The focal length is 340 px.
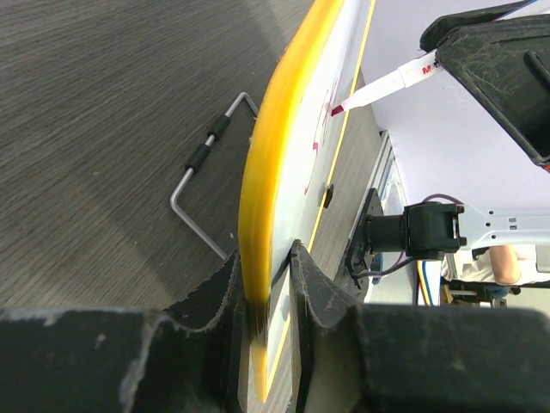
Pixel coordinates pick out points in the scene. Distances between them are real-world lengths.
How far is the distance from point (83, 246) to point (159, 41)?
15.8cm

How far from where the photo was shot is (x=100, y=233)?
7.88 inches

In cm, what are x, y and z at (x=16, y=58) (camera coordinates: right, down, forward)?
(-13.2, -7.6, 17.1)

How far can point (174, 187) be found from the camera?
0.250m

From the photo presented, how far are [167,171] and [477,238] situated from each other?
1.417ft

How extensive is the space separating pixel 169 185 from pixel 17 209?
0.316 feet

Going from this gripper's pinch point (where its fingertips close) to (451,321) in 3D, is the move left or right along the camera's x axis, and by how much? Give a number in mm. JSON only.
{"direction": "right", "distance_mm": 21}

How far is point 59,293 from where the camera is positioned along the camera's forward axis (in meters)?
0.178

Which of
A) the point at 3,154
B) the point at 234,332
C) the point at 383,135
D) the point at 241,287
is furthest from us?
the point at 383,135

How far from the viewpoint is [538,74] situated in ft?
0.481

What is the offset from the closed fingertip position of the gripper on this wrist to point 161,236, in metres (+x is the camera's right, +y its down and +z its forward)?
(-0.076, 0.001, 0.087)

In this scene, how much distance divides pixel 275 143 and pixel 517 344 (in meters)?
0.058

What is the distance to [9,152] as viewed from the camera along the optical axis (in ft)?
0.540

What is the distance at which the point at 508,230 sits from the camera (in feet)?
1.500

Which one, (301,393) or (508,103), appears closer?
(301,393)

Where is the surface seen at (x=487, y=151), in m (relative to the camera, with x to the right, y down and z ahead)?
(0.454, -0.121, 0.715)

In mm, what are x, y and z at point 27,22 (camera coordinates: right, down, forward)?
(-131, -98, 176)

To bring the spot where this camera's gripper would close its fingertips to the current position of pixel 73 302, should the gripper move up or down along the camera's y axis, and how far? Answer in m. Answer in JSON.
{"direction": "down", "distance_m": 0.033}

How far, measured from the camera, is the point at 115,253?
0.207 meters

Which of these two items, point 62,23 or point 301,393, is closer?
point 301,393

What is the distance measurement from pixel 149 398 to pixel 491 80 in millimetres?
177

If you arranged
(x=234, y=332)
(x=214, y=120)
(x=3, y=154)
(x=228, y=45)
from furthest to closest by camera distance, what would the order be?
(x=228, y=45) → (x=214, y=120) → (x=3, y=154) → (x=234, y=332)

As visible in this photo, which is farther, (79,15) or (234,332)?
(79,15)

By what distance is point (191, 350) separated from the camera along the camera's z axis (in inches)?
1.71

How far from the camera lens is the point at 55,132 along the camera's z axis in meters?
0.183

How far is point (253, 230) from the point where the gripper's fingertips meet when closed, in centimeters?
6.6

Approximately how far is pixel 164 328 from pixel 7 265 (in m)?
0.174
